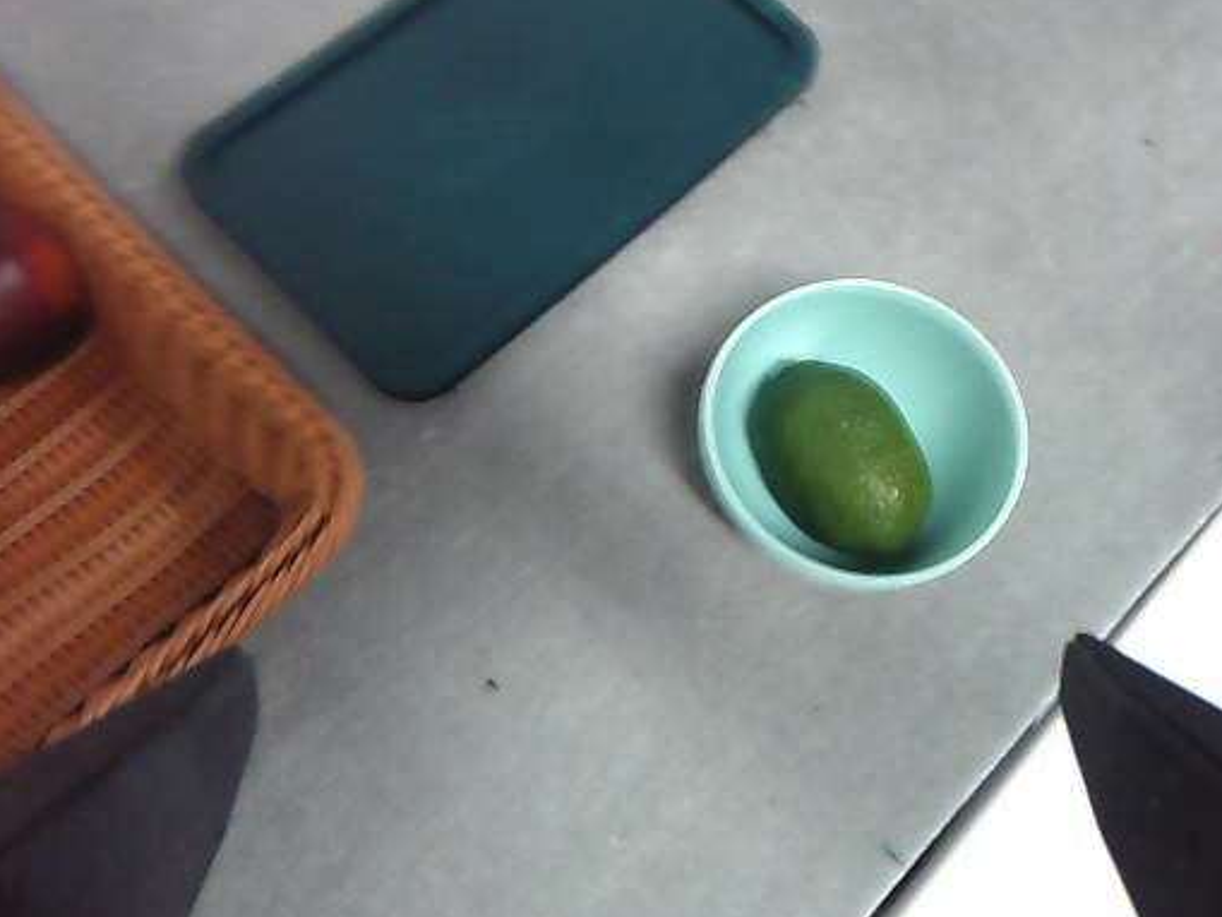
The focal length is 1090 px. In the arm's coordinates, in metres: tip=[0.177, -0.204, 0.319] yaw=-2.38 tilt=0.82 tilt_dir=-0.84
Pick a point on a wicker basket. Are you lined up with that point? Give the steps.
Wicker basket: at (157, 490)
Going straight down, the gripper lands at: (639, 869)
Error right in the image ≈ -0.186 m
Error up in the image ≈ 0.135 m
Image right, in the arm's axes = (cos(yaw), sin(yaw)) = (cos(-2.38), sin(-2.38)) = (-0.724, -0.690)
Image up, in the arm's axes = (-sin(yaw), cos(yaw)) = (0.690, -0.724)
Move = error right × image right + error up × image up = -0.186 × (-0.724, -0.690) + 0.135 × (0.690, -0.724) = (0.228, 0.031) m
New position = tip + move = (0.177, -0.204) + (0.228, 0.031) = (0.405, -0.173) m
Length of the move = √(0.228² + 0.031²) = 0.230 m
Lined up (within 0.02 m)? 0.230 ≥ 0.02, so no
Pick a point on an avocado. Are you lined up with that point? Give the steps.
Avocado: at (834, 450)
Going straight down, the gripper lands at: (639, 869)
Error right in the image ≈ 0.071 m
Error up in the image ≈ 0.138 m
Image right, in the arm's axes = (cos(yaw), sin(yaw)) = (cos(-2.38), sin(-2.38)) = (-0.724, -0.690)
Image up, in the arm's axes = (-sin(yaw), cos(yaw)) = (0.690, -0.724)
Move = error right × image right + error up × image up = 0.071 × (-0.724, -0.690) + 0.138 × (0.690, -0.724) = (0.044, -0.149) m
New position = tip + move = (0.177, -0.204) + (0.044, -0.149) = (0.221, -0.353) m
Length of the move = √(0.044² + (-0.149)²) = 0.155 m
Lined up (within 0.02 m)? 0.155 ≥ 0.02, so no
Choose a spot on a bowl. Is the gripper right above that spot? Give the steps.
Bowl: at (915, 346)
Going straight down, the gripper lands at: (639, 869)
Error right in the image ≈ 0.109 m
Error up in the image ≈ 0.190 m
Image right, in the arm's axes = (cos(yaw), sin(yaw)) = (cos(-2.38), sin(-2.38)) = (-0.724, -0.690)
Image up, in the arm's axes = (-sin(yaw), cos(yaw)) = (0.690, -0.724)
Move = error right × image right + error up × image up = 0.109 × (-0.724, -0.690) + 0.190 × (0.690, -0.724) = (0.052, -0.213) m
New position = tip + move = (0.177, -0.204) + (0.052, -0.213) = (0.229, -0.417) m
Length of the move = √(0.052² + (-0.213)²) = 0.219 m
Lined up (within 0.02 m)? 0.219 ≥ 0.02, so no
